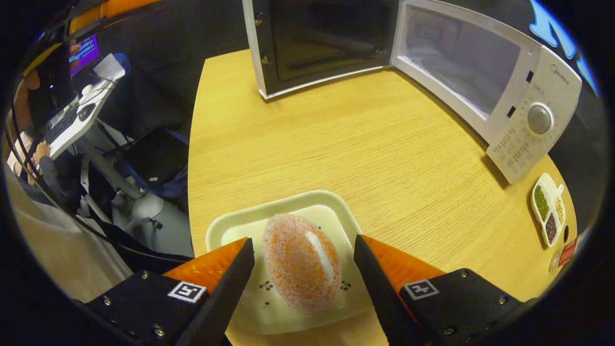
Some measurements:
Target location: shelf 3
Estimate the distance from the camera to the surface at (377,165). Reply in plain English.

The surface at (377,165) appears at a camera distance of 24.1 cm.

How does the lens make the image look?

Wide-angle, with fisheye distortion

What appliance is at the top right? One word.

Microwave

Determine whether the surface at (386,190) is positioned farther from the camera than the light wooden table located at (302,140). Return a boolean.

false

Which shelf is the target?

The target is shelf 3.

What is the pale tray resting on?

The pale tray is resting on the wooden table.

